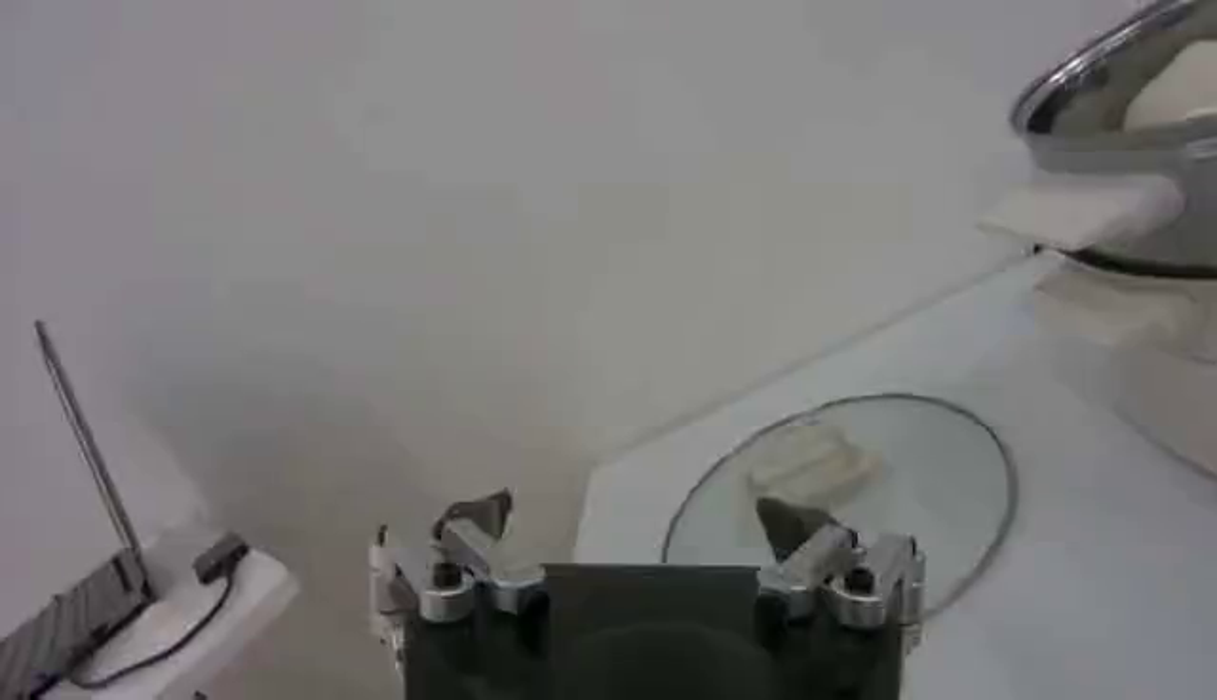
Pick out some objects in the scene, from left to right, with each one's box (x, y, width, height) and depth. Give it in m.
black device with antenna: [0, 321, 156, 379], 0.604 m
white electric cooker base: [576, 257, 641, 443], 0.339 m
glass pot lid: [664, 394, 353, 222], 0.481 m
gray cooking pot: [1010, 0, 207, 278], 0.389 m

